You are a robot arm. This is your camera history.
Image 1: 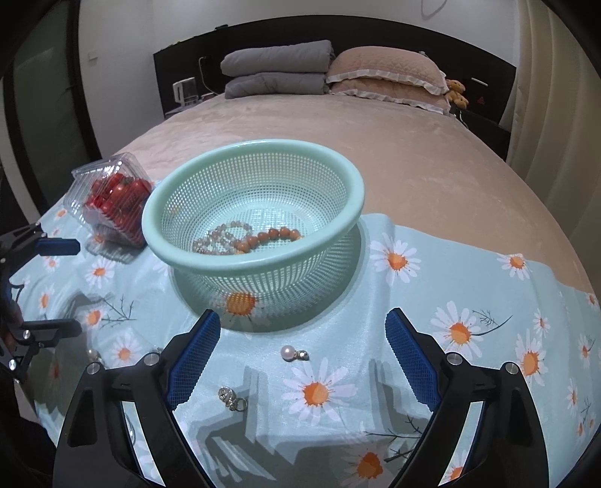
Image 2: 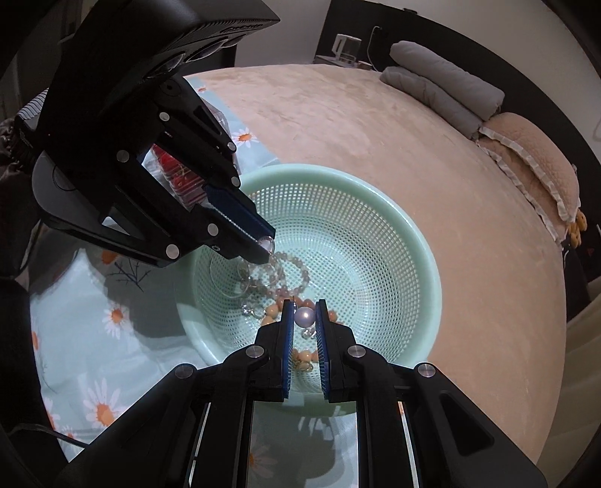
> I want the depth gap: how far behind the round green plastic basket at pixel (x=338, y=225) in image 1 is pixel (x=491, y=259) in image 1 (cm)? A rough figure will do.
6 cm.
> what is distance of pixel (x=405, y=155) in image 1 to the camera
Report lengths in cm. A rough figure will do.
42 cm.
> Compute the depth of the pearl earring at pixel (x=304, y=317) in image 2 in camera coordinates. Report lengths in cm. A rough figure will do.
12 cm.
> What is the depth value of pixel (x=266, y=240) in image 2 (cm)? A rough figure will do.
16 cm.
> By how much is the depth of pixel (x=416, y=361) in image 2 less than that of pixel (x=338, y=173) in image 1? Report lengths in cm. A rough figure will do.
9 cm.
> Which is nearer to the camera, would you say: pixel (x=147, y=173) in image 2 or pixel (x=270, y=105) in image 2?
Pixel (x=147, y=173) in image 2.
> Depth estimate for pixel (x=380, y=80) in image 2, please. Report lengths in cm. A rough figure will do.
93 cm.
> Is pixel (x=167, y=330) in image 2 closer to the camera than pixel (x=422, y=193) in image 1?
Yep.
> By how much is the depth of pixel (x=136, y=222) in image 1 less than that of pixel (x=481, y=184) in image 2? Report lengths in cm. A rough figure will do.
27 cm.
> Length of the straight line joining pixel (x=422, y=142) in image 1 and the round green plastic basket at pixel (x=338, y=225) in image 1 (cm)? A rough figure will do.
51 cm.
